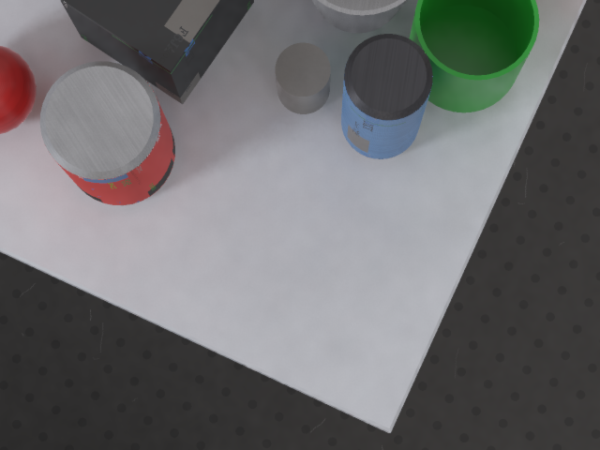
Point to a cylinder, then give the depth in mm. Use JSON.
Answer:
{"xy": [303, 78], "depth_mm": 1025}

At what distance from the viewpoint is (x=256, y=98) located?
1077 millimetres

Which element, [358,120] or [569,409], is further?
[569,409]

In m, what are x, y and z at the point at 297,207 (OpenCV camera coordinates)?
(-0.002, -0.012, 1.066)

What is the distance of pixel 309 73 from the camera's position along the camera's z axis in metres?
1.025

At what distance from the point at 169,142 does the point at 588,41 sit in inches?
35.88

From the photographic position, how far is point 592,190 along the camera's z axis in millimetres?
1795

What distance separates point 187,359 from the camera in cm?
177.2

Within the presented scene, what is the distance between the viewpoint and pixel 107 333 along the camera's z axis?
5.832ft

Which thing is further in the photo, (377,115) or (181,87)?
(181,87)

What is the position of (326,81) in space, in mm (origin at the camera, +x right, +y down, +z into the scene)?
(17, -93, 1024)

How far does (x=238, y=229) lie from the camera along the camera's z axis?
3.493ft

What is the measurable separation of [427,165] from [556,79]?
783mm

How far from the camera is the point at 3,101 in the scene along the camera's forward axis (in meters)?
1.027

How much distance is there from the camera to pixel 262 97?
3.535 feet

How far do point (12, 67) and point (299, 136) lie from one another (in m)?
0.196

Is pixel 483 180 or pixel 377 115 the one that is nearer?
pixel 377 115

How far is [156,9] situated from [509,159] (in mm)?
261
